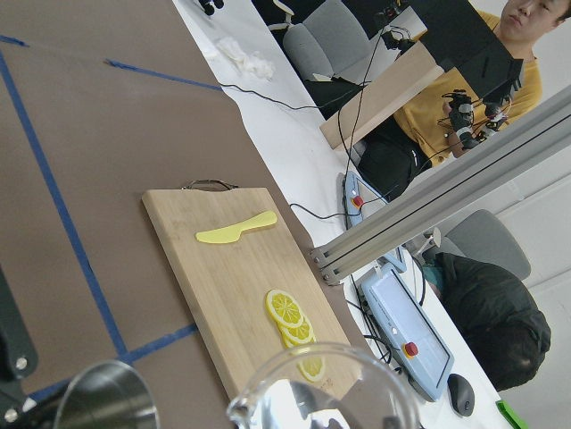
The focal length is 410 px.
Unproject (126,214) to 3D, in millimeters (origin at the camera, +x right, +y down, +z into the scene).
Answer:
(-184, 2, 473)

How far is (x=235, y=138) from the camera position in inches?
29.02

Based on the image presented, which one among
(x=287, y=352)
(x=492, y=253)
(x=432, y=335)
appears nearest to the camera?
(x=287, y=352)

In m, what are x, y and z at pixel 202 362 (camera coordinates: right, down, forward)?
(-0.089, 0.159, 0.439)

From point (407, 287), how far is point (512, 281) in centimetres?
92.7

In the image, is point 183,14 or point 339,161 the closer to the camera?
point 183,14

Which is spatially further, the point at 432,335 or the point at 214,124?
the point at 432,335

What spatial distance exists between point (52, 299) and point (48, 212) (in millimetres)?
92

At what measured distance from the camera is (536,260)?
221.5 centimetres

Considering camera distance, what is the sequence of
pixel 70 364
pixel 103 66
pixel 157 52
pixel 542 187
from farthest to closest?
pixel 542 187 > pixel 157 52 > pixel 103 66 > pixel 70 364

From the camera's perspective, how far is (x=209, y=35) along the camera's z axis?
1149 mm

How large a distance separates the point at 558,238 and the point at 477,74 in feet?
4.849

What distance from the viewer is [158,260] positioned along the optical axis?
1.544 feet

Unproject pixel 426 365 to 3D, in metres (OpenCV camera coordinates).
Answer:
(0.321, 0.347, 0.943)

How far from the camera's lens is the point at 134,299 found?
422mm

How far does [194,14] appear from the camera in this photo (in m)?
1.154

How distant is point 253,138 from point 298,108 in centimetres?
35.8

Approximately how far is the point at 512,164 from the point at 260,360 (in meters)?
0.396

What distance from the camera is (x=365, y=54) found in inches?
90.25

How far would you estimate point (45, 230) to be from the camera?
395 mm

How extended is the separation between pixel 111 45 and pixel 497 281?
5.565ft

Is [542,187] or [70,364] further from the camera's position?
[542,187]

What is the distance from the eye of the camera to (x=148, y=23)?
0.741 metres
